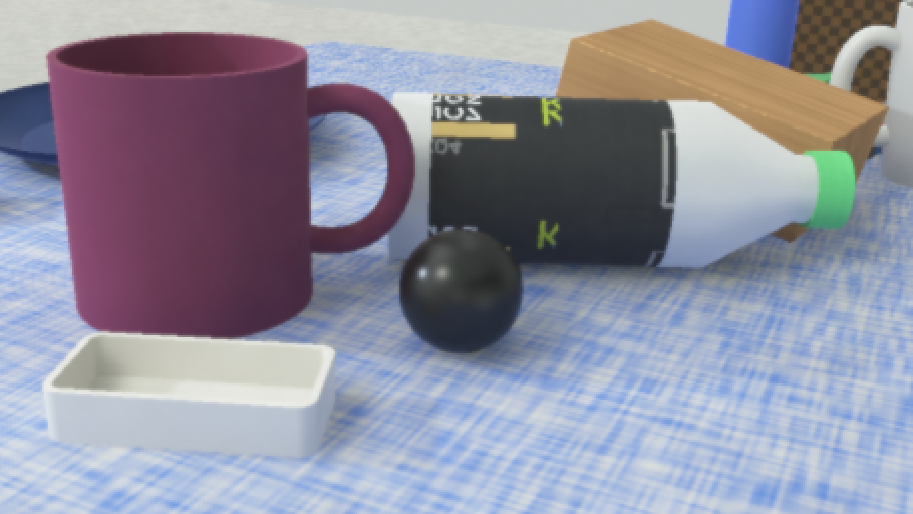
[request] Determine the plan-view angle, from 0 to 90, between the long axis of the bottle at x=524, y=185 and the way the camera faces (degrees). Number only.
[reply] 89
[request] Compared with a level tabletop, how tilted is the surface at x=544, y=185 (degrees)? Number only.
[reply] 77
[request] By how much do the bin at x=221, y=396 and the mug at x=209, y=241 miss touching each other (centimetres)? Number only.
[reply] 2.5
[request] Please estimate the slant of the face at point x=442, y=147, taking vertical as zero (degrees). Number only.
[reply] 37
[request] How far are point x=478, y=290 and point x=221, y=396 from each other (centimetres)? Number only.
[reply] 8.2
